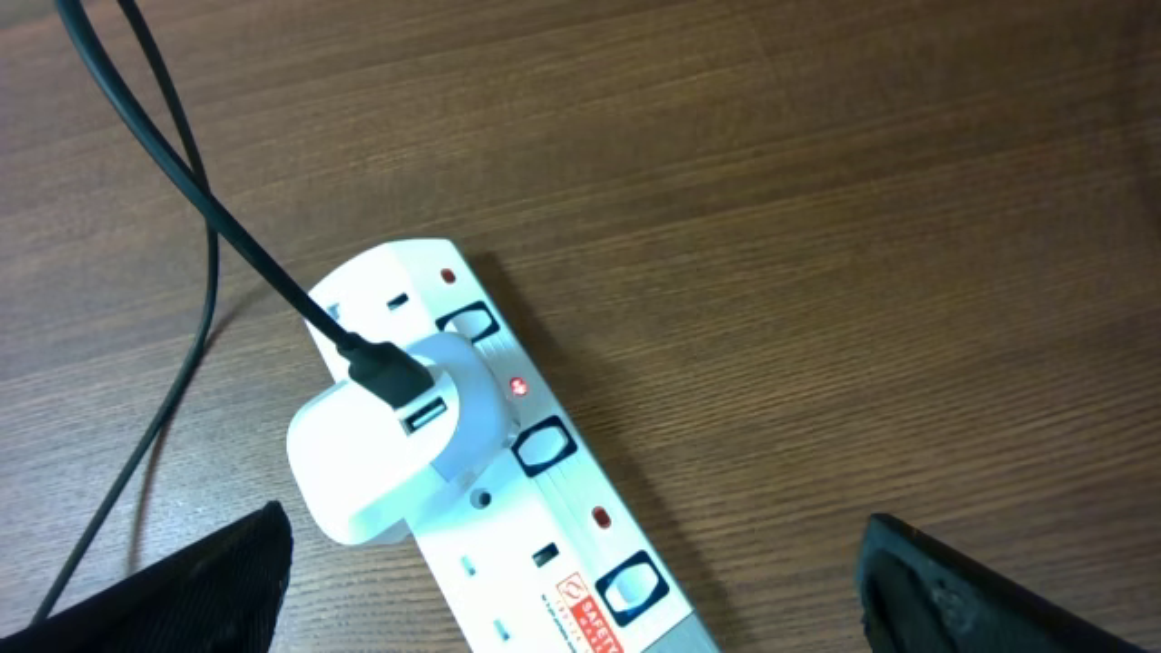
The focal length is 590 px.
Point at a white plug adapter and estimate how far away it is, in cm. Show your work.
Position in the image: (385, 463)
Endpoints: (308, 503), (491, 374)
Size in pixels = sqrt((491 - 308)**2 + (503 - 374)**2) = 224 px
True size ~ 6.7 cm
Depth = focal length * true size / size in pixels = 590 * 6.7 / 224 = 17.6 cm
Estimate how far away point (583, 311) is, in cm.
24.3
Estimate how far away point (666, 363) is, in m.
0.231
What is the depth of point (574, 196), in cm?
26.2
